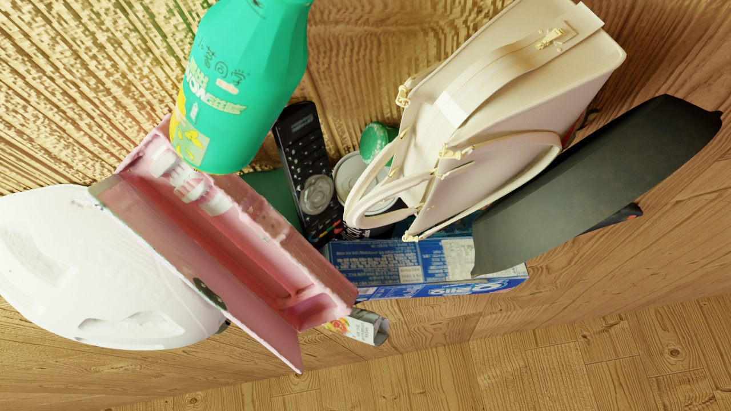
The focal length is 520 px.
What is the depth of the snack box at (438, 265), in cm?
57.1
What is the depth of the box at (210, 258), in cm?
45.0
